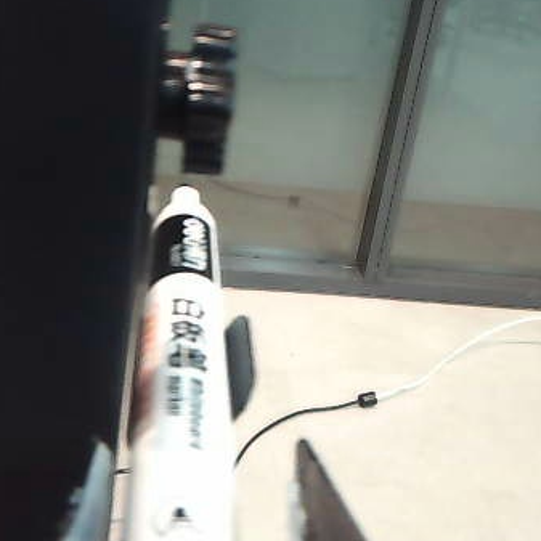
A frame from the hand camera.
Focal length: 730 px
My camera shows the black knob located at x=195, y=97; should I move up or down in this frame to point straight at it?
up
